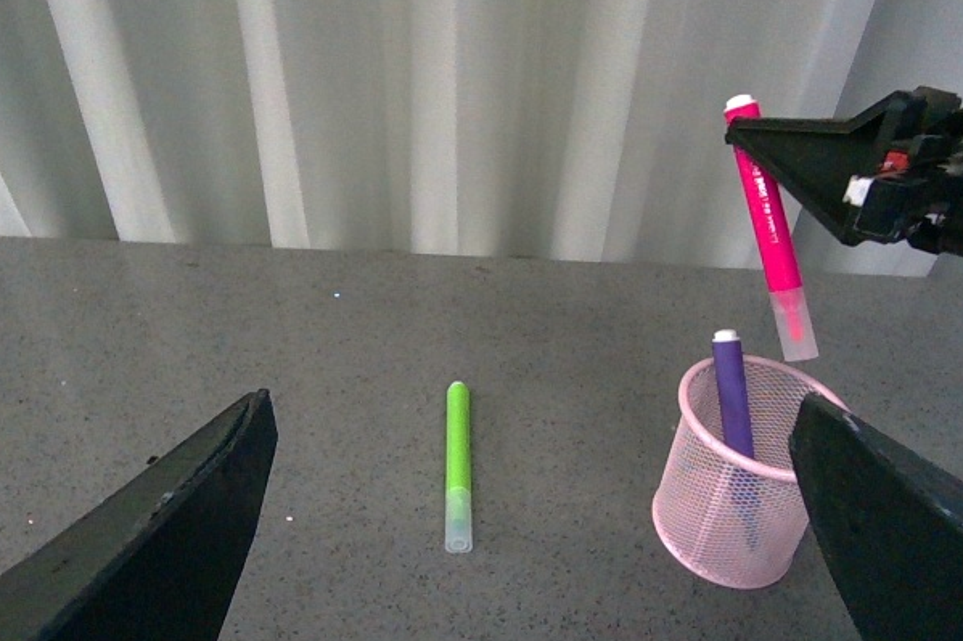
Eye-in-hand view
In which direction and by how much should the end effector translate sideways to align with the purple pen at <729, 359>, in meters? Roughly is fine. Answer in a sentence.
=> The side-to-side move that centers the gripper on the purple pen at <729, 359> is 0.13 m to the right.
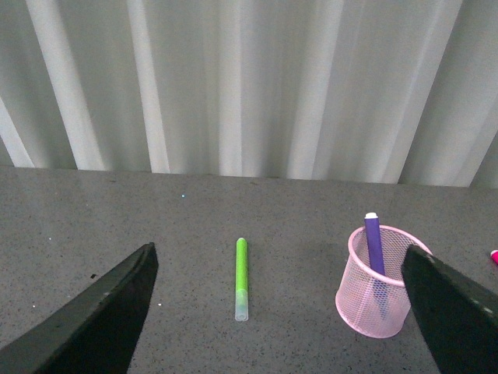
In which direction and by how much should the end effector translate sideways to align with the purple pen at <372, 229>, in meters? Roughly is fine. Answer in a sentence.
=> The side-to-side move that centers the gripper on the purple pen at <372, 229> is 0.13 m to the right.
